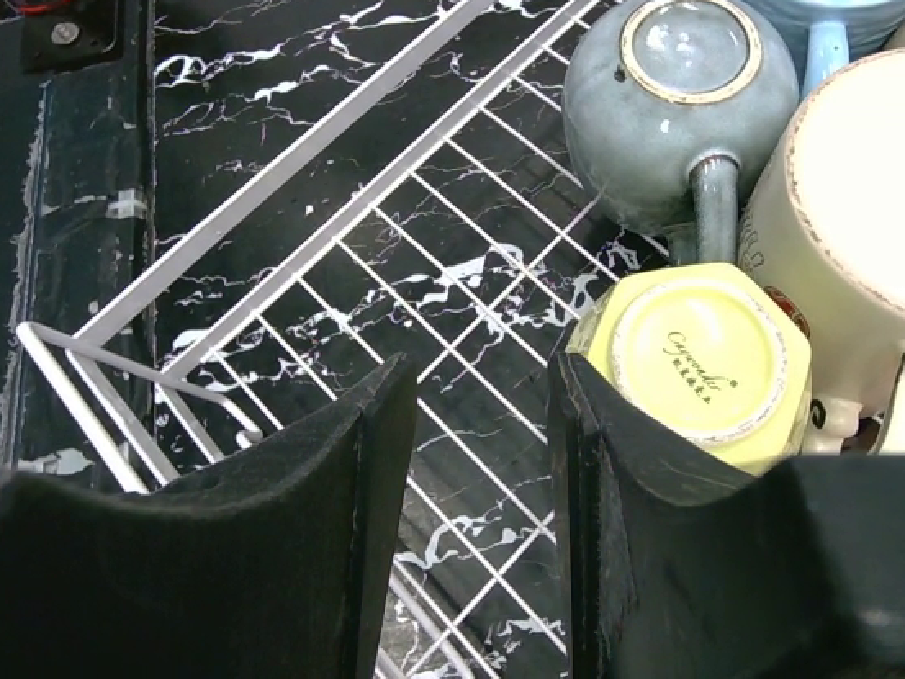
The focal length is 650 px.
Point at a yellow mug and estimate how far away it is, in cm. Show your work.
Location: (691, 342)
Endpoints: (617, 284), (803, 429)
Size in pixels = sqrt((803 - 617)**2 + (429 - 284)**2) = 236 px
Physical size ~ 6.4 cm
Distance = focal length * physical size / size in pixels = 650 * 6.4 / 236 = 17.6 cm
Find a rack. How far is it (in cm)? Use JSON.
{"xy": [488, 179], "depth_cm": 38.3}
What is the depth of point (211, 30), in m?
0.446
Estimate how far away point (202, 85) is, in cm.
42.8
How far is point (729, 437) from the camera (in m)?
0.167
